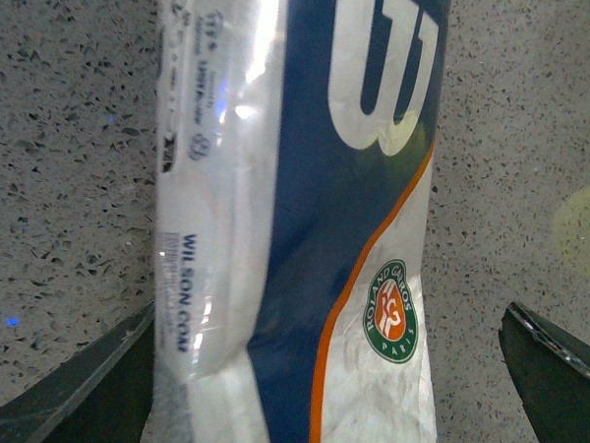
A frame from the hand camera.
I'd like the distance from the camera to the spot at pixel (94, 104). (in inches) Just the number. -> 4.4
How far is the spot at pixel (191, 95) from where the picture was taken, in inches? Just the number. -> 2.5
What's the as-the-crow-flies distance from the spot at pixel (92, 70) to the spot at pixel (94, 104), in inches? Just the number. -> 0.4
